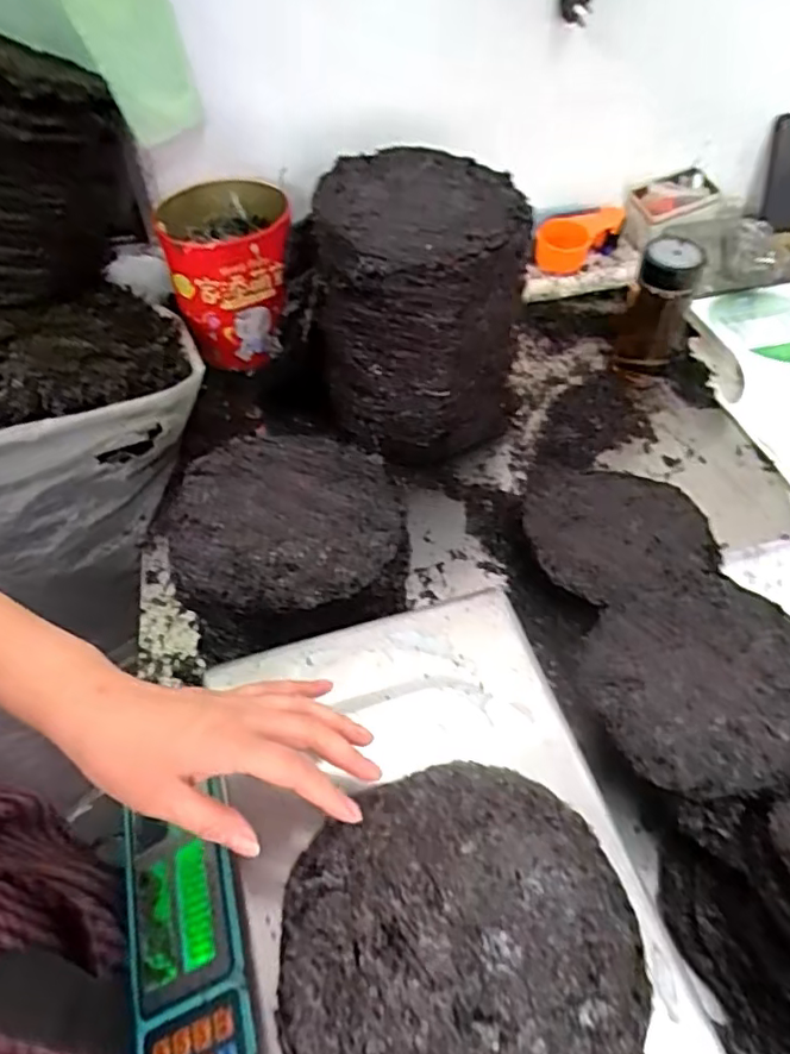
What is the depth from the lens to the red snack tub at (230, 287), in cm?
91.2
